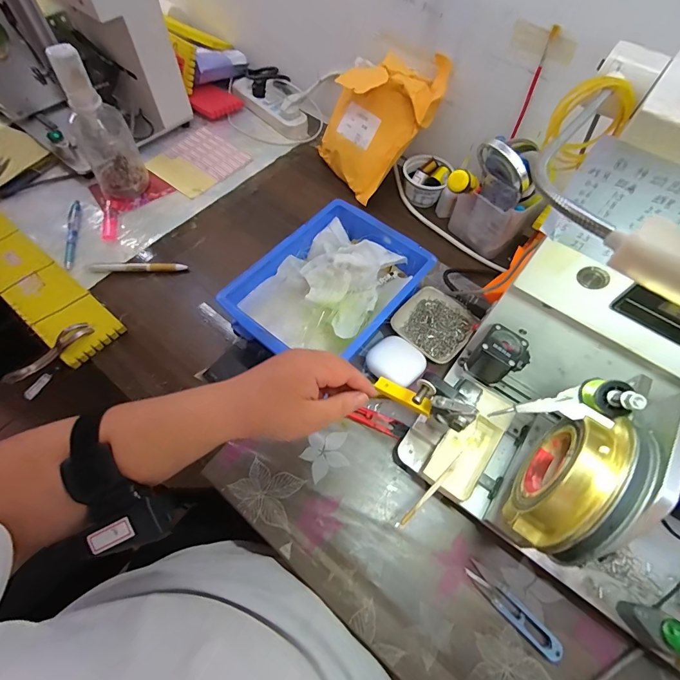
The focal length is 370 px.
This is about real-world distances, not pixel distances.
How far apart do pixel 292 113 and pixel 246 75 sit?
171mm

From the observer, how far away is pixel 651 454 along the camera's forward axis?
0.829 ft

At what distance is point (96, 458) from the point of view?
0.280 m

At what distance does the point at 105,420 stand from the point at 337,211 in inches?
15.90

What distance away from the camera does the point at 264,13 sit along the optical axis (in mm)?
710

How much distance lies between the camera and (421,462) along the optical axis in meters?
0.416

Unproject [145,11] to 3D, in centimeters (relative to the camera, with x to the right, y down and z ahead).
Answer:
(-29.6, -50.1, 56.5)

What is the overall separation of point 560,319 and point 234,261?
467mm

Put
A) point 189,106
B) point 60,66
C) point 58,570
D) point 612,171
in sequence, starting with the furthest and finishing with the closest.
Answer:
point 189,106 > point 60,66 > point 58,570 > point 612,171

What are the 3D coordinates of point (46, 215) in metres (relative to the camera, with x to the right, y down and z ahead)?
(-0.482, -0.205, 0.609)

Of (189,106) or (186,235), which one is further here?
(189,106)

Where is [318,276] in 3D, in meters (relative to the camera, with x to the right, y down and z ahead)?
(-0.029, -0.086, 0.500)

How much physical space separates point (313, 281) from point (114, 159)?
16.14 inches

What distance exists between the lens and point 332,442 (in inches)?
17.56

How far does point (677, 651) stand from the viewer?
0.323 meters

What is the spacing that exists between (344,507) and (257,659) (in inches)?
6.56

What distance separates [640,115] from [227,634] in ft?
1.392

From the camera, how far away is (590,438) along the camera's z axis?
267 millimetres

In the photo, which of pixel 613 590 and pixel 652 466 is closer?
pixel 652 466

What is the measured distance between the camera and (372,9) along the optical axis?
0.578m

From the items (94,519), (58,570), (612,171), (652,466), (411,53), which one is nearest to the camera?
(612,171)

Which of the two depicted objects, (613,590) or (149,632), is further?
(613,590)

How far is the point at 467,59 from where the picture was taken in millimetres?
520
